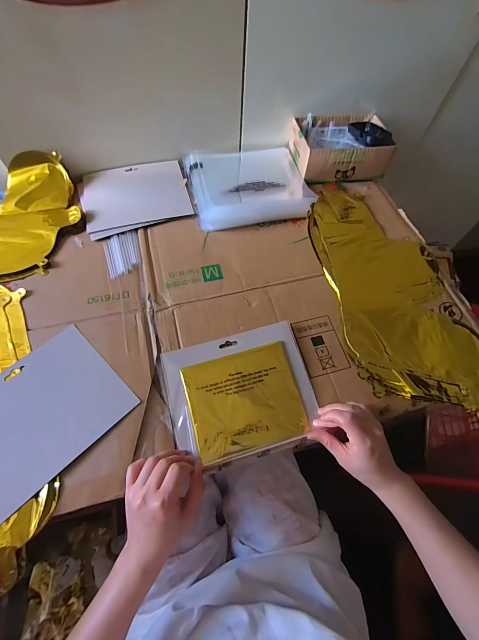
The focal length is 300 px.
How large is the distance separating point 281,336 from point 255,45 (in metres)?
0.530

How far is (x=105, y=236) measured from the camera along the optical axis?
0.544m

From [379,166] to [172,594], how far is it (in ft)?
2.685

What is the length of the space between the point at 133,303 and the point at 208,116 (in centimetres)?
43.8

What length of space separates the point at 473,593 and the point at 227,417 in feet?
1.061

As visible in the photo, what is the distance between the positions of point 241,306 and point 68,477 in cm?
32.5

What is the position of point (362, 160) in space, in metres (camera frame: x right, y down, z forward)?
(0.248, -0.321, 0.604)

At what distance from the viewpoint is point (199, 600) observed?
40.8cm

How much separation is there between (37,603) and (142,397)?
68.7cm

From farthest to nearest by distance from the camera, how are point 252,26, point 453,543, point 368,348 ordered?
point 252,26 > point 368,348 > point 453,543

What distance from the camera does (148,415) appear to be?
16.08 inches

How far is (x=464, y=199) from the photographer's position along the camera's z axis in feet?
3.751

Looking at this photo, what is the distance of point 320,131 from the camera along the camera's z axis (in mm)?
655

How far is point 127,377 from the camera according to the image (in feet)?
1.399

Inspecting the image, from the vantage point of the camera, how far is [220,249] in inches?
21.41

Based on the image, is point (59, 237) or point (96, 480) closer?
point (96, 480)

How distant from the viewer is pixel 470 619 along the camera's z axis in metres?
0.325

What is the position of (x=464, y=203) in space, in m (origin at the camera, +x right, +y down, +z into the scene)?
(0.863, -0.444, 1.150)

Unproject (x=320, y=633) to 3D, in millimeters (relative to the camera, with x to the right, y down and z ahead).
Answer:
(84, 327, 313)

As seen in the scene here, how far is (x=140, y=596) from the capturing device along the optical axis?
31.6cm

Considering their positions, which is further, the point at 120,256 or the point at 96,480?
the point at 120,256

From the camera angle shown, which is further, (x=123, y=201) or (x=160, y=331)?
(x=123, y=201)

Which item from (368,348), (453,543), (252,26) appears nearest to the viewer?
(453,543)
